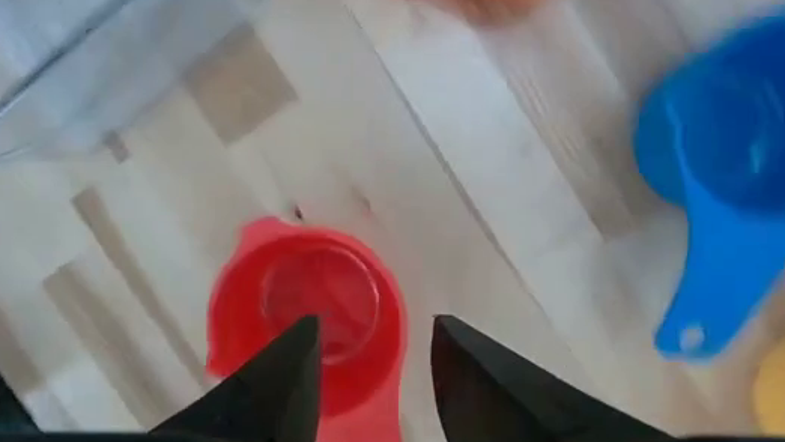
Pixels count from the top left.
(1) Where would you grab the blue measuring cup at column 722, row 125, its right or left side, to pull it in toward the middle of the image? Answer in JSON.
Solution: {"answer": "left"}
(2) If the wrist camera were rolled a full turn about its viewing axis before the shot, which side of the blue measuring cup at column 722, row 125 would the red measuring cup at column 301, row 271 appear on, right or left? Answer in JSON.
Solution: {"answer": "left"}
